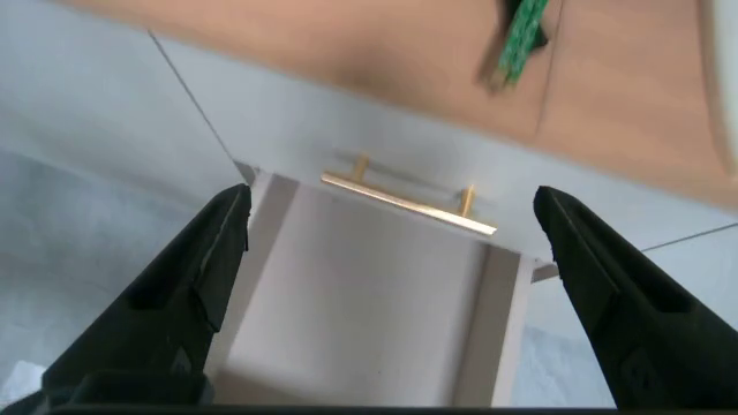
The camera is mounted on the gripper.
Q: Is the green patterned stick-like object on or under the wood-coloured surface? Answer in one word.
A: On
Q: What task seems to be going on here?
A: The gripper seems to be working at an open drawer, perhaps to put something in it or to close it.
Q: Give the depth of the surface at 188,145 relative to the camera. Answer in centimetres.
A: 44.3
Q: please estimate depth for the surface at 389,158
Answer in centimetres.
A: 32.4
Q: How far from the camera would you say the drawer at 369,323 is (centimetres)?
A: 55.8
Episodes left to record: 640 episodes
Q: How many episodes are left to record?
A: There are 640 episodes left to record.
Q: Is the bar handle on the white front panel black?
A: No, the bar handle is gold-coloured.
